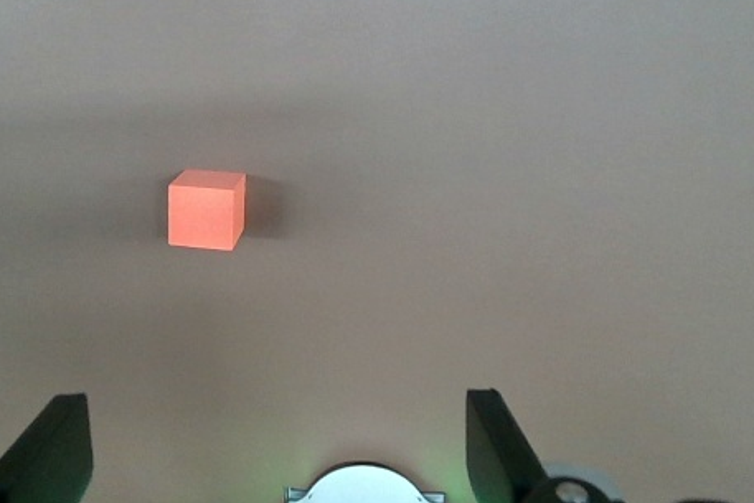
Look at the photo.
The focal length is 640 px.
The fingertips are 48 centimeters off the tabletop.
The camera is 62 centimeters above the tabletop.
